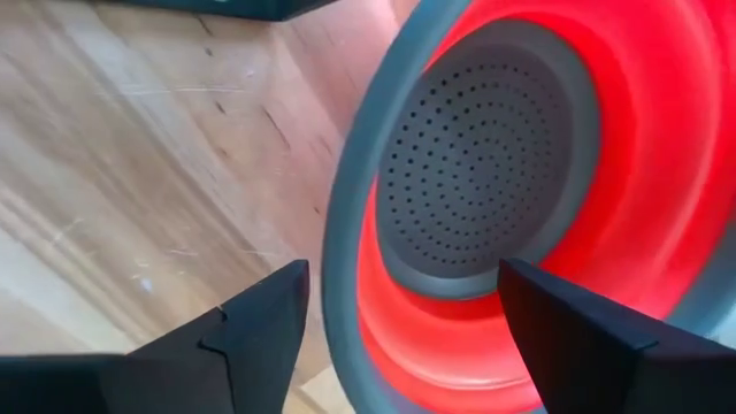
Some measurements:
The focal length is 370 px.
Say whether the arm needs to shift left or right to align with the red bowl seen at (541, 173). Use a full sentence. To bring the tool in line with the red bowl seen at (541, 173), nudge it right.
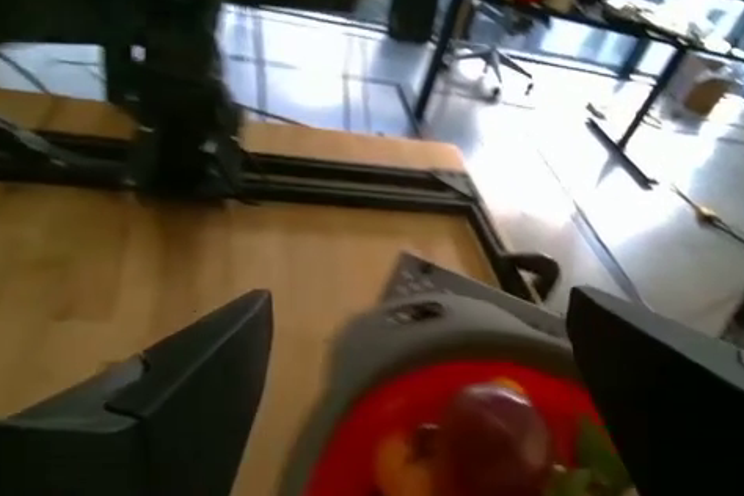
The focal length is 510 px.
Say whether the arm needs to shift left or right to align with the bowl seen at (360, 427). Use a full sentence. To bring the tool in line with the bowl seen at (360, 427), nudge it left.
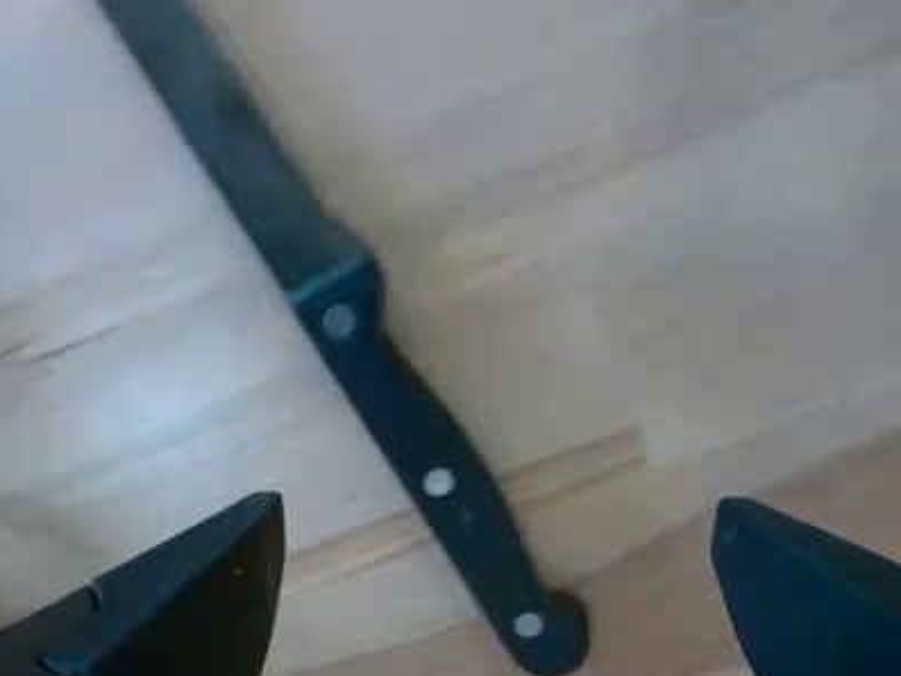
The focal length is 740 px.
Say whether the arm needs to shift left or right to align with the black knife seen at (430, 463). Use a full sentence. To bring the tool in line with the black knife seen at (430, 463), nudge it left.
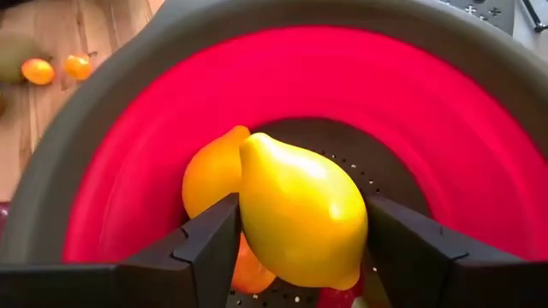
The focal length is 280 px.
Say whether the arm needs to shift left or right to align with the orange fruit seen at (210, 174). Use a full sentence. To bring the tool in line with the orange fruit seen at (210, 174), nudge it left.
